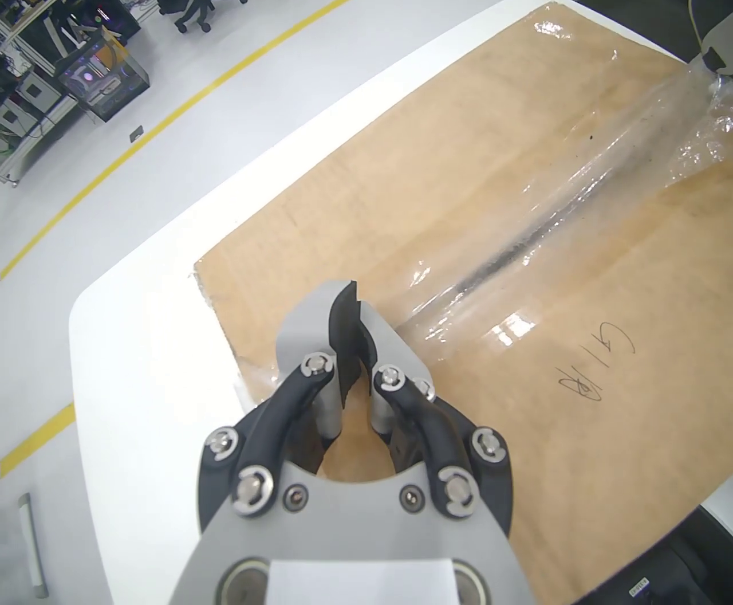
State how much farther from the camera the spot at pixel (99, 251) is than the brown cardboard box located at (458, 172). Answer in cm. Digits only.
131
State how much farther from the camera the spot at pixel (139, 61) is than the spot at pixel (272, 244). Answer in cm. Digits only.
191
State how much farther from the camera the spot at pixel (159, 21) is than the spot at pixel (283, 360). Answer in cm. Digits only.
218
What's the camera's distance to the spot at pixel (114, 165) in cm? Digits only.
168
